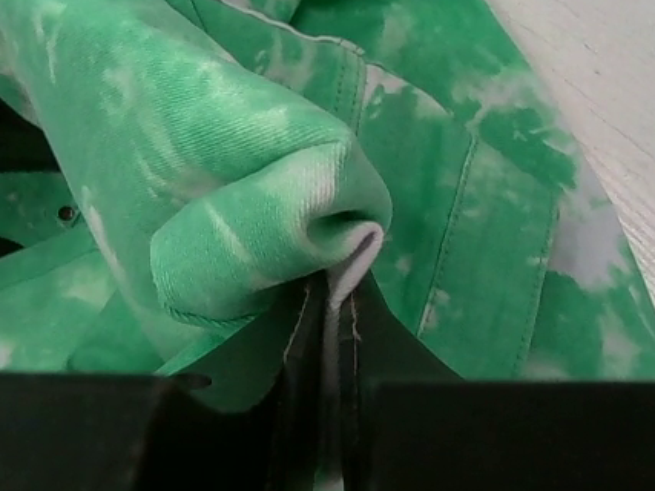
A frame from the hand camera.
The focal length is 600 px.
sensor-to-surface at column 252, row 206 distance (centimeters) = 11.3
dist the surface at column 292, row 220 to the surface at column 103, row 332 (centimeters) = 19.5
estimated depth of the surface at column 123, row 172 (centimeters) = 14.9
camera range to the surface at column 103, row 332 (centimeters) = 27.6
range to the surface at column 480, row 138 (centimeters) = 24.8
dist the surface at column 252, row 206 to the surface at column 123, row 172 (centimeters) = 5.1
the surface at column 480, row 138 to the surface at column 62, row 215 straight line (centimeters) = 21.6
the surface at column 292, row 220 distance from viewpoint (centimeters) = 11.0
